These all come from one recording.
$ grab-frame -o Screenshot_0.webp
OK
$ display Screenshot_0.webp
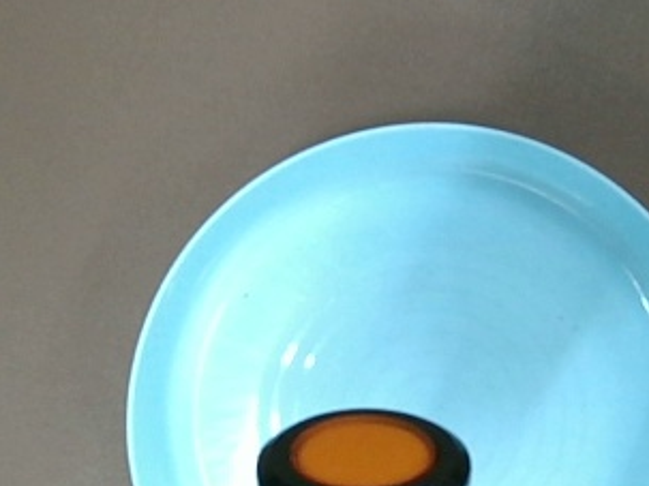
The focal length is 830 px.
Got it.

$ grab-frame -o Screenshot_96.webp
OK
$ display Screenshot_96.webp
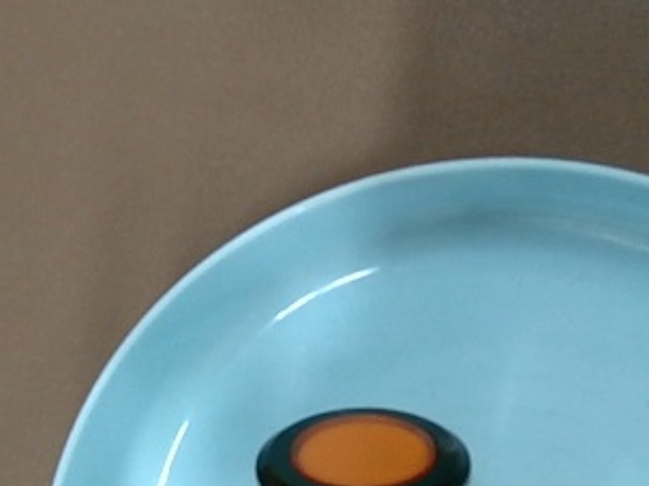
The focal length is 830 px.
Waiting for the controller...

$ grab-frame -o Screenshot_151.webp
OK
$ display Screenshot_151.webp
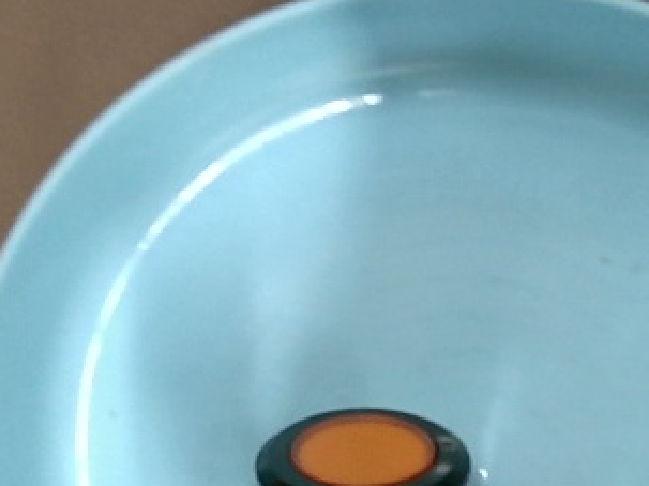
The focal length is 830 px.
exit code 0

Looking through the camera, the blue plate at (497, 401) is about 15 centimeters away.
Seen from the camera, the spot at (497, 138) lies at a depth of 14 centimeters.
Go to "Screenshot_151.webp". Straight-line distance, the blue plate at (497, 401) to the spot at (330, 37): 7 centimeters.
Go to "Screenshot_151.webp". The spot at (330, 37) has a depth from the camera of 14 centimeters.
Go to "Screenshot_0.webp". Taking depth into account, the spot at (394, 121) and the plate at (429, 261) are 5 centimeters apart.
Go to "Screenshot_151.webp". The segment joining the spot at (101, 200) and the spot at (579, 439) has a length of 10 centimeters.
